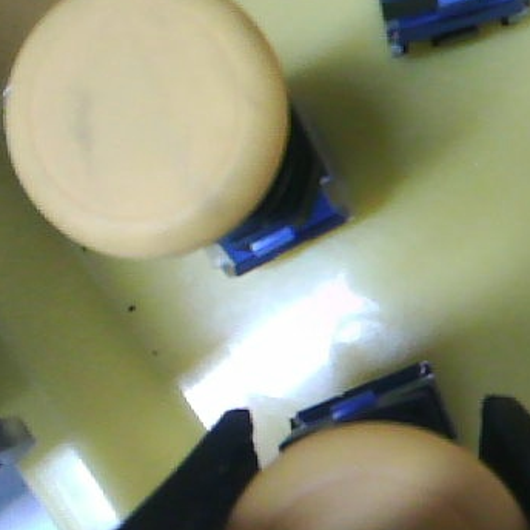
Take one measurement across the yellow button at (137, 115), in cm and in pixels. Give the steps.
Real size: about 3.8 cm
Opposite edges: (5, 115), (287, 115)
Size in the image = 287 - 5 = 282 px
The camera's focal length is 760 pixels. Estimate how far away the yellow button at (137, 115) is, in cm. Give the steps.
Depth = focal length * real size / size in the image = 760 * 3.8 / 282 = 10.2 cm
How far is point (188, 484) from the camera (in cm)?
8.9
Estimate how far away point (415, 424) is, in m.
0.14
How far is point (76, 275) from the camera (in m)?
0.18
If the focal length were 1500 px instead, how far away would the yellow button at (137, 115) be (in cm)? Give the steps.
Depth = focal length * real size / size in the image = 1500 * 3.8 / 282 = 20.2 cm
